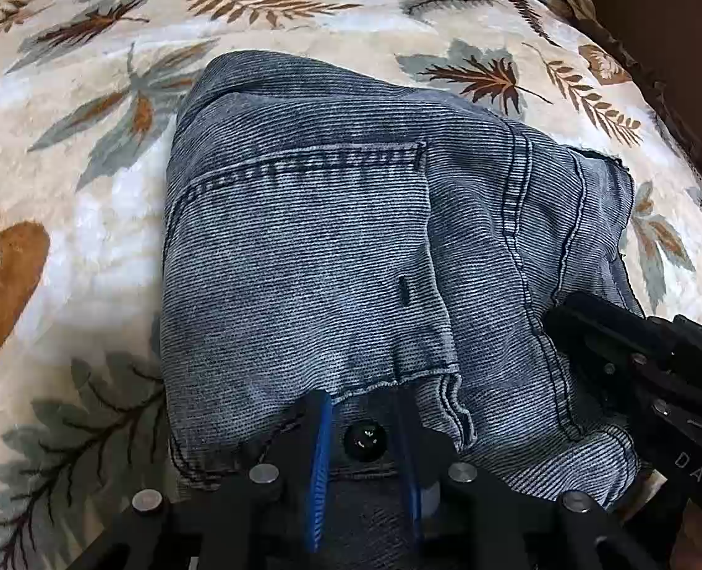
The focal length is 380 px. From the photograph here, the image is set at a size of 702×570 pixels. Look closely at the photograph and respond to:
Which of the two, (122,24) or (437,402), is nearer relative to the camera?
(437,402)

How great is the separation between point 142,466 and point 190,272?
0.246 ft

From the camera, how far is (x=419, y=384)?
11.9 cm

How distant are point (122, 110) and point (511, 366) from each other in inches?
10.19

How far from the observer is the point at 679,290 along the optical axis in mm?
225

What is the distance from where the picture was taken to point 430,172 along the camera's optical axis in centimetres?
13.8

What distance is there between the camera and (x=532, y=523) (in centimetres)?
6.1

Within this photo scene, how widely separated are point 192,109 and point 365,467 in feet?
0.500

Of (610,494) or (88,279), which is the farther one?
(88,279)

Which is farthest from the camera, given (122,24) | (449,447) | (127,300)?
(122,24)

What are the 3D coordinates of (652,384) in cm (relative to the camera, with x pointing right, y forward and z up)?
(10.7, 9.9, -3.4)

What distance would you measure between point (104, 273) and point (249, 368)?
0.092 m

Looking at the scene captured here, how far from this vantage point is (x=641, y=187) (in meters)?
0.280

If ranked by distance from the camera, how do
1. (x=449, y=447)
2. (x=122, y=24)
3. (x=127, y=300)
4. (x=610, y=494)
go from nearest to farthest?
1. (x=449, y=447)
2. (x=610, y=494)
3. (x=127, y=300)
4. (x=122, y=24)

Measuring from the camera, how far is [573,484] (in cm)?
10.2

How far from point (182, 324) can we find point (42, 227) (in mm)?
120

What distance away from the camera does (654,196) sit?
0.280 meters

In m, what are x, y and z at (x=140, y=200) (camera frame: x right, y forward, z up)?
(-0.105, 0.166, 0.043)

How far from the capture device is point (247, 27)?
0.840 feet

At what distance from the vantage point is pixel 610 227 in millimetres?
174

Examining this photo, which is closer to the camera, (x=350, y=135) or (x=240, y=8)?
(x=350, y=135)

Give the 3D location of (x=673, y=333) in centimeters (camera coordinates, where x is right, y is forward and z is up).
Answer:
(14.9, 12.8, -2.0)

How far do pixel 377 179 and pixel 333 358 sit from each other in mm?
64
